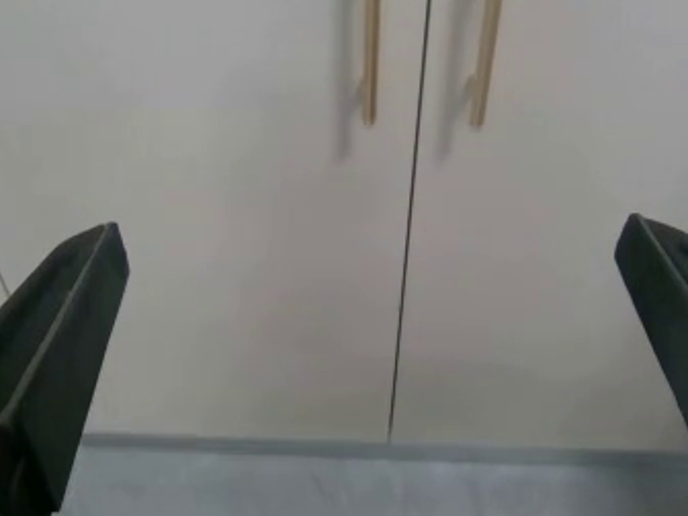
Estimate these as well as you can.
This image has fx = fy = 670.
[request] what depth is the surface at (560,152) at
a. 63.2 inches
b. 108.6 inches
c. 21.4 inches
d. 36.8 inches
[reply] c. 21.4 inches
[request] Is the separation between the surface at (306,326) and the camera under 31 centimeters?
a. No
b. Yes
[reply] a. No
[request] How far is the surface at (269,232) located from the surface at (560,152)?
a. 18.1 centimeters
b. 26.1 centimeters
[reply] b. 26.1 centimeters
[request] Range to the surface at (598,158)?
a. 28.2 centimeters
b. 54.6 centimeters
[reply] b. 54.6 centimeters
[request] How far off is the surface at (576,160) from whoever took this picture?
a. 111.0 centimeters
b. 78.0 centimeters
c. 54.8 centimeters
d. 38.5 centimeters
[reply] c. 54.8 centimeters
